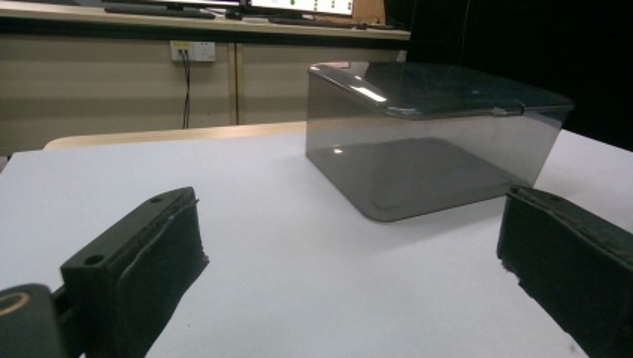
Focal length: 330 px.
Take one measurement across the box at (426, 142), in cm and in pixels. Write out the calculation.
Real size ≈ 25.6 cm
Endpoints: (307, 138), (553, 147)
Size in pixels = √((553 - 307)² + (147 - 138)²) = 246 px
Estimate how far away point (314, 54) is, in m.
1.578
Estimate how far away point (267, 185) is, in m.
0.319
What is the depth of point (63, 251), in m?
0.220
